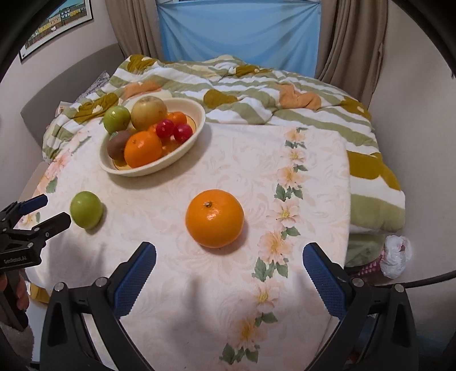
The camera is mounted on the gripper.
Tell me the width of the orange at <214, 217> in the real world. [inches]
The width across the orange at <214, 217> works out to 2.2 inches.

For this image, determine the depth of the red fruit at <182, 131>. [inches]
Looking through the camera, the red fruit at <182, 131> is about 9.8 inches away.

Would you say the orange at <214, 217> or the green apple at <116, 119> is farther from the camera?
Of the two, the orange at <214, 217> and the green apple at <116, 119>, the farther is the green apple.

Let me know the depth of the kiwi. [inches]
The estimated depth of the kiwi from the camera is 8.9 inches.

